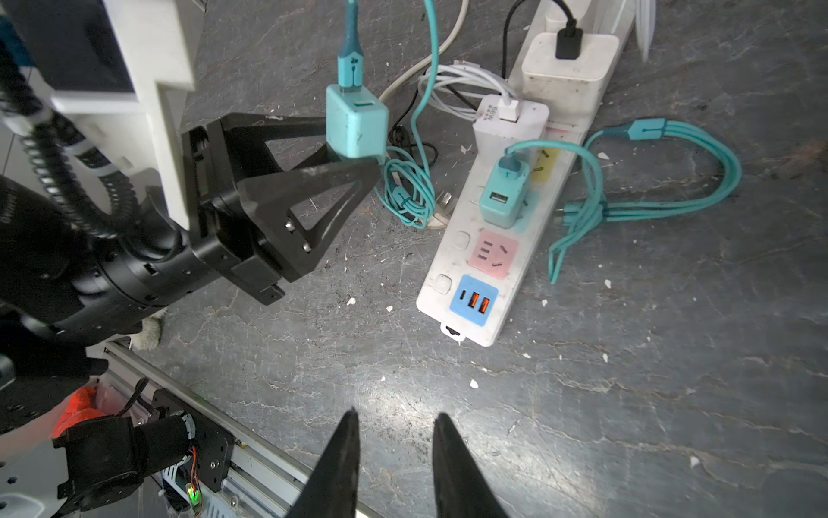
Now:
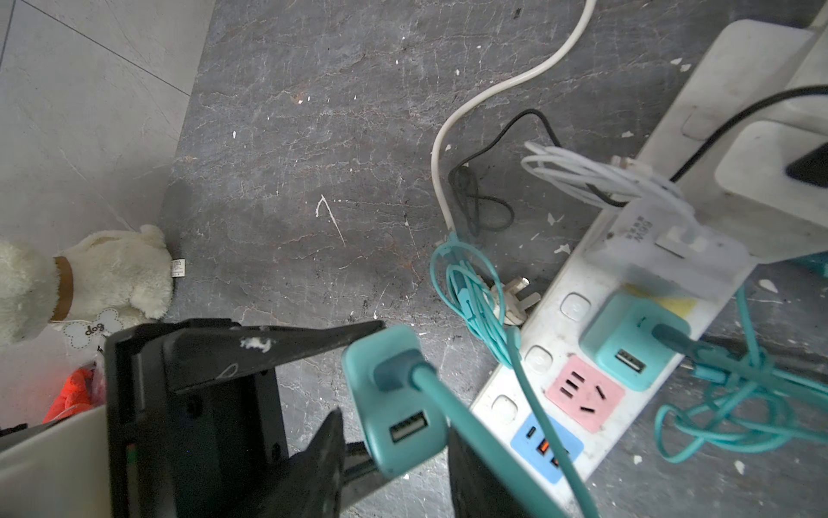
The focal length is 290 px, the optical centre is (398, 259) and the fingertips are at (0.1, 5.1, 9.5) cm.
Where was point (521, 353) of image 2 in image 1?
[448, 238]
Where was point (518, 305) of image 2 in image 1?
[444, 211]
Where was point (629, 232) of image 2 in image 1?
[485, 116]
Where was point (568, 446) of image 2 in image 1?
[488, 295]
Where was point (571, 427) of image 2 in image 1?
[488, 280]
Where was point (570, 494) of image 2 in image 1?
[494, 329]
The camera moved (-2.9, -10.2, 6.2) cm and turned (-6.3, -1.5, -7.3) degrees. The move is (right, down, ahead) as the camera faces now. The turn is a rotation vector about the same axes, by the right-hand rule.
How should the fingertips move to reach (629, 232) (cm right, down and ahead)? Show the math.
Match in image 1: (485, 116)
Lens distortion: small, but non-square pixels can throw off triangulation
Estimated depth ≈ 14.1 cm
Right of the camera = (x − centre x) × depth / focal length = (629 − 398) × 14.1 / 290 = 11.2 cm
Down from the camera = (y − centre y) × depth / focal length = (232 − 259) × 14.1 / 290 = -1.3 cm
From the fingertips = (right, down, depth) − fingertips = (11.2, -1.3, 14.1) − (0.1, 5.1, 9.5) = (11.1, -6.4, 4.6) cm
Would the fingertips close on that exact spot? no
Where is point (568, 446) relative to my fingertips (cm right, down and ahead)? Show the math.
Match in image 1: (488, 295)
Lens distortion: small
With the camera's turn undone = (488, 295) rotated by (6.3, 1.5, 7.3) degrees = (492, 275)
Disparity in y = 275 − 446 = -171 px
Pixels from centre = 275 − 259 = 16 px
Depth = (focal length × move down − pixels from centre × move ahead) / disparity = (290 × (-10.2) − 16 × 6.2) / (-171) = (-2958 − 99.2) / (-171) = -3057.2 / (-171) = 17.9 cm
Right of the camera ≈ 10.5 cm
Down from the camera ≈ 10.8 cm
From the fingertips = (right, down, depth) − fingertips = (10.5, 10.8, 17.9) − (0.1, 5.1, 9.5) = (10.4, 5.7, 8.4) cm
Would the fingertips close on that exact spot? no
